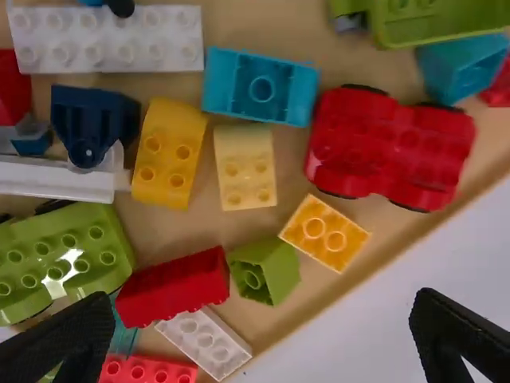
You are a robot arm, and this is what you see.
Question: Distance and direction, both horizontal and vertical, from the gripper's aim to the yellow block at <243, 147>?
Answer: Just 0.011m left and 0.019m up.

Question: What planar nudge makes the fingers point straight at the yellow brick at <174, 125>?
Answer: 0.048m left and 0.032m up, roughly.

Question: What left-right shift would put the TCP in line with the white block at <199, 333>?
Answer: 0.043m left, approximately.

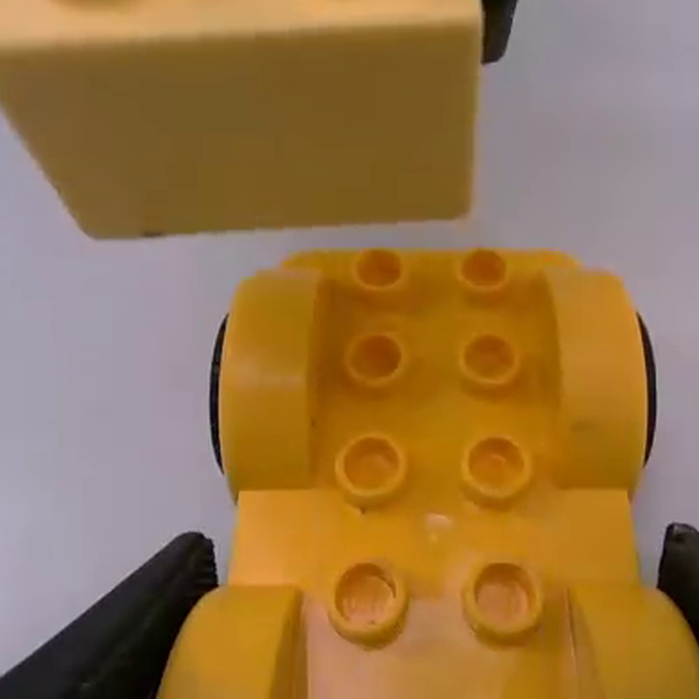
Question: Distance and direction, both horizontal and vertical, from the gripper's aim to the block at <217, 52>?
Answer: Just 0.014m left and 0.068m up.

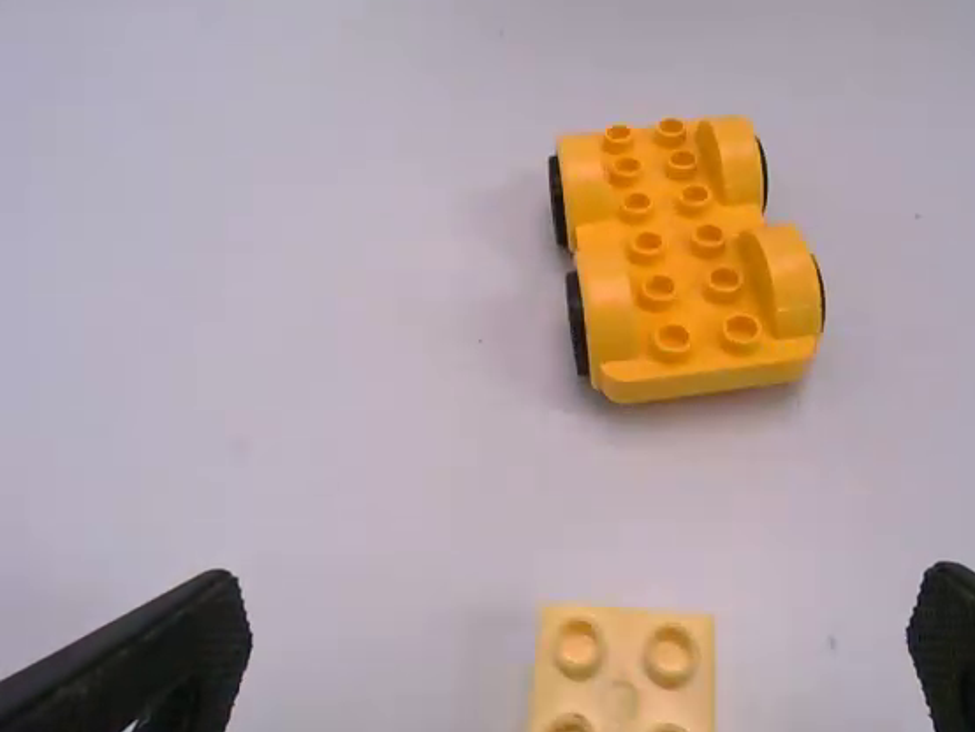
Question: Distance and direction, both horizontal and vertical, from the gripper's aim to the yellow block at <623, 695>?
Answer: Just 0.007m right and 0.032m down.

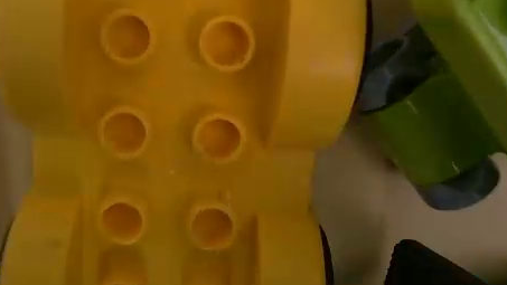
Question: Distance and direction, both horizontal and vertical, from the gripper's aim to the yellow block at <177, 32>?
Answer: Just 0.003m left and 0.054m up.

